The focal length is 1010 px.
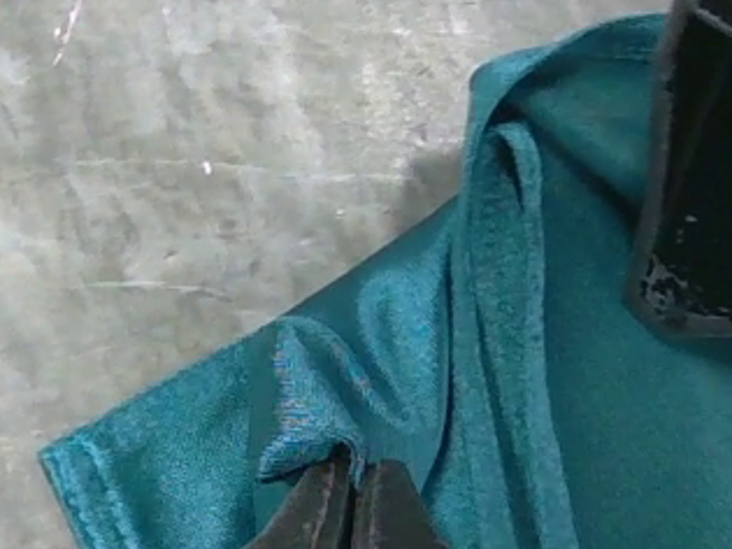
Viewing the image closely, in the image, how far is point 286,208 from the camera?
0.19 metres

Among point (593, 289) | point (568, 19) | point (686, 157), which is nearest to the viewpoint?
point (686, 157)

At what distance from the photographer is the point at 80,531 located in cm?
16.8

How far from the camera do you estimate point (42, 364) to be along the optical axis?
6.93 inches

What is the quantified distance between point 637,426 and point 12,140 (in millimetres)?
127

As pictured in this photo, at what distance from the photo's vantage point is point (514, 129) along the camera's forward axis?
0.619 feet

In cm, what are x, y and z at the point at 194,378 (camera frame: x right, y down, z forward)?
(-3.0, 1.9, 18.0)

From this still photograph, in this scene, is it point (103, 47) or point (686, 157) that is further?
point (103, 47)

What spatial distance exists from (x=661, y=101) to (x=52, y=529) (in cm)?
11.9

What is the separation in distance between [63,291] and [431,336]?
6.6 centimetres

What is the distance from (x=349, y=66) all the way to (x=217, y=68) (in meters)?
0.03

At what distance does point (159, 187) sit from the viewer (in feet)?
0.62

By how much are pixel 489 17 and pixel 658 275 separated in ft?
0.23

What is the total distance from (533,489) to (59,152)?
0.11 m

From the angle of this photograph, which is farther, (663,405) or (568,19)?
(568,19)

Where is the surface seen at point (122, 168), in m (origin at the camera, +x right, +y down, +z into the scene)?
(-0.045, -0.019, 0.188)

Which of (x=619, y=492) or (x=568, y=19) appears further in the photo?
(x=568, y=19)

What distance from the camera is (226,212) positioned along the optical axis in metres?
0.19

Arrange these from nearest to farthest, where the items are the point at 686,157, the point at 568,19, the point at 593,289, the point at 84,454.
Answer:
the point at 686,157, the point at 84,454, the point at 593,289, the point at 568,19

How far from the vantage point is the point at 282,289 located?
0.622 feet

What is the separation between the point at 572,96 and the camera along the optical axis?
0.19 m

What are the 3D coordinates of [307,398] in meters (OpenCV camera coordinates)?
(-0.010, 0.021, 0.167)

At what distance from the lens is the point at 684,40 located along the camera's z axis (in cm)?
13.2
